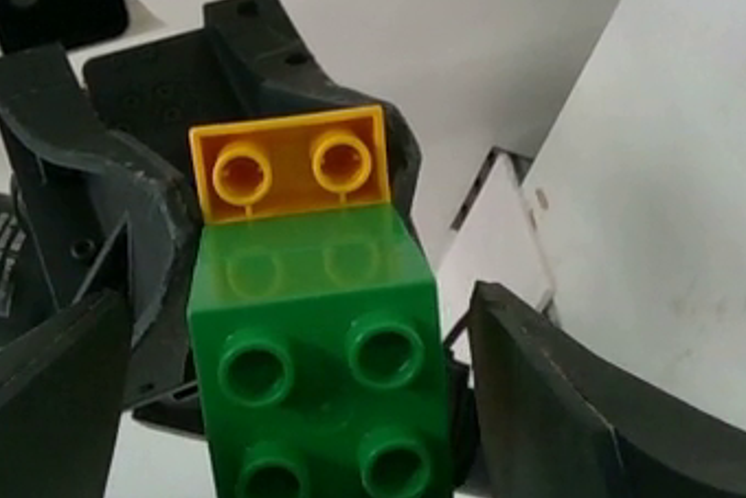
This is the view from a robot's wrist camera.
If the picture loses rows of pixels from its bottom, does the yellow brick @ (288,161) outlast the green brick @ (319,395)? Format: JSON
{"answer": "yes"}
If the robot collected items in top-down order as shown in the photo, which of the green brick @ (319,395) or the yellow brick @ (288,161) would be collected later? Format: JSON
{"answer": "the green brick"}
